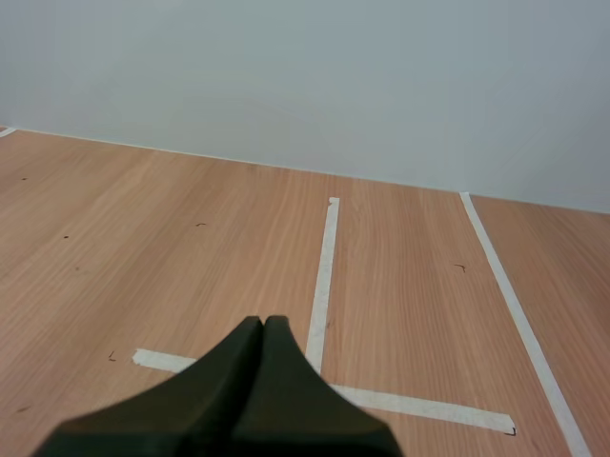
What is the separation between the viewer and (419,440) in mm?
217

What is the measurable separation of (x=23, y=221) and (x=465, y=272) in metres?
0.420

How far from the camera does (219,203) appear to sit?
1.322ft

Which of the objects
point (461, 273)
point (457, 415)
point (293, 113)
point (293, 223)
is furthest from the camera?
point (293, 113)

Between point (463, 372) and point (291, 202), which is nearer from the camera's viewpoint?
point (463, 372)

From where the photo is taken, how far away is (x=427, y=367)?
25.9 centimetres

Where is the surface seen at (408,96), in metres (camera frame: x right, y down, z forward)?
(0.111, -0.151, 0.411)

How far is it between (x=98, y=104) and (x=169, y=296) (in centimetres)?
31.8

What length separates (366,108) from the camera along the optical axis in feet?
1.394

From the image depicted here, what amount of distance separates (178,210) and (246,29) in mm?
205

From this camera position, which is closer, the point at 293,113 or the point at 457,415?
the point at 457,415

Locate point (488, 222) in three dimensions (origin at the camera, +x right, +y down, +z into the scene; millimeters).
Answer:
(206, -11, 422)

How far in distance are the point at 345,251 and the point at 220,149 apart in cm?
23.3

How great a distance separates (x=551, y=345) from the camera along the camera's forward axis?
0.286 meters

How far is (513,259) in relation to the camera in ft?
1.213

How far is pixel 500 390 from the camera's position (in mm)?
249

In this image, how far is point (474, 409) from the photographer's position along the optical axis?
23.6 centimetres
